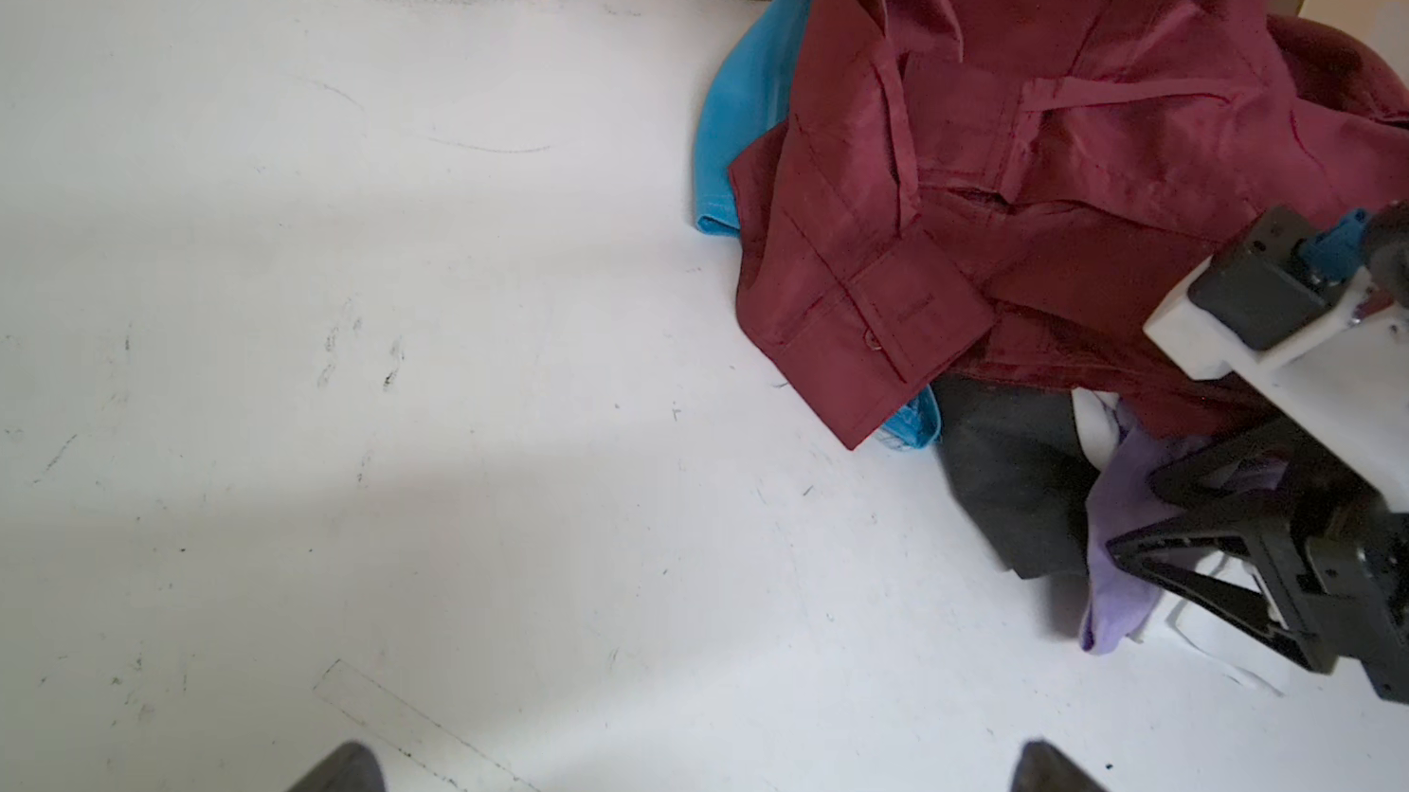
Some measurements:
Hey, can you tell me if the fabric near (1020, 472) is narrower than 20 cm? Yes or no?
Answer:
Yes.
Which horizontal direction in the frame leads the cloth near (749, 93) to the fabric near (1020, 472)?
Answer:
Right.
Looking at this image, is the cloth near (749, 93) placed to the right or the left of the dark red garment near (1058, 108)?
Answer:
Left.
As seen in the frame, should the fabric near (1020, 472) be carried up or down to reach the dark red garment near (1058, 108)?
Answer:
Up.
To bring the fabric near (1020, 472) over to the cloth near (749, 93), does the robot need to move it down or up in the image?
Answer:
Up.
